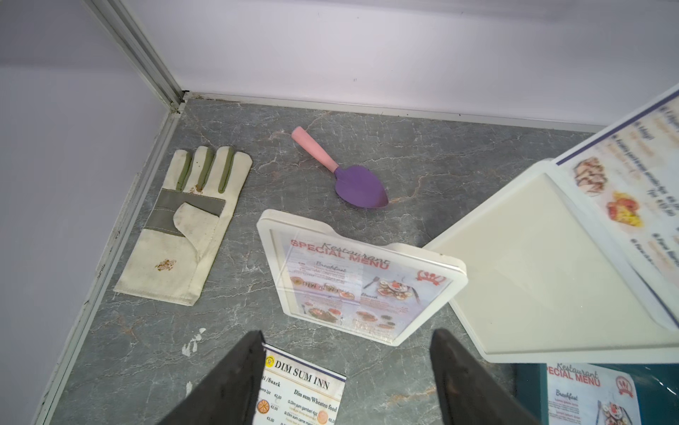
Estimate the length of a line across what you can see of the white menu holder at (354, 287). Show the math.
Actual size ≈ 16.8 cm
Edge pixels: (267, 260), (442, 306)
Size in pixels = sqrt((442 - 267)^2 + (306 - 260)^2) = 181 px
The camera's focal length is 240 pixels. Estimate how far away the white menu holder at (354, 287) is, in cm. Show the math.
Distance from the camera = focal length * actual size / size in pixels = 240 * 16.8 / 181 = 22.3 cm
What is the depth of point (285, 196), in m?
0.429
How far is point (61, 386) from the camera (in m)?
0.319
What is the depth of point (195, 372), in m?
0.327
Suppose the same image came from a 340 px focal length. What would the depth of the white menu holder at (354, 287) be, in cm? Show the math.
Distance from the camera = focal length * actual size / size in pixels = 340 * 16.8 / 181 = 31.6 cm
